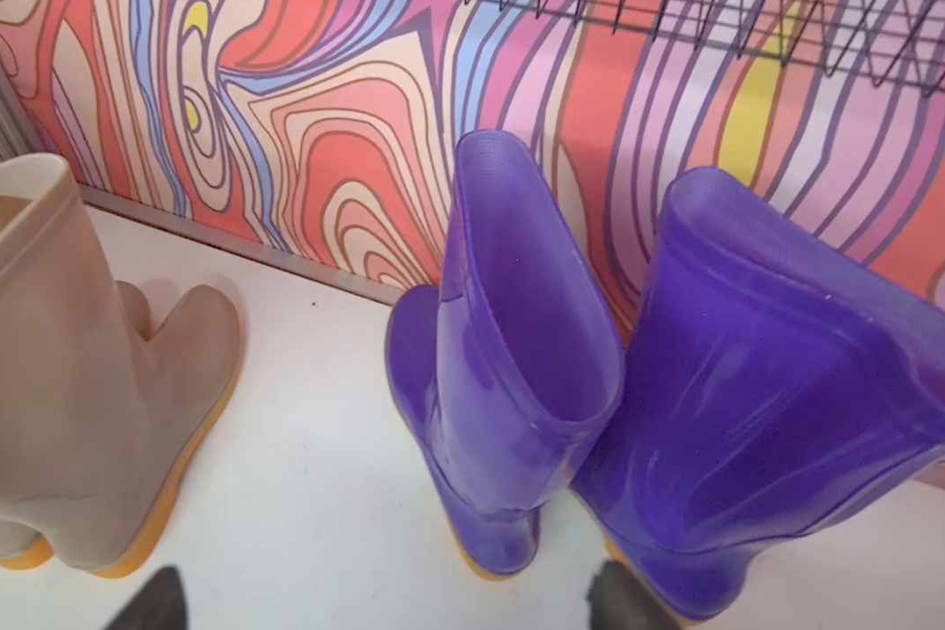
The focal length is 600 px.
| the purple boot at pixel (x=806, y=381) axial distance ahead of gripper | 15.5 centimetres |
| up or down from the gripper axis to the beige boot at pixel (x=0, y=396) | Down |
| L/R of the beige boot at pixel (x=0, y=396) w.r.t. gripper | Left |
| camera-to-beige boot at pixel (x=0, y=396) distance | 30.4 centimetres |
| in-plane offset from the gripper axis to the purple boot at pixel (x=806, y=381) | Right 18.3 centimetres, then down 7.8 centimetres |
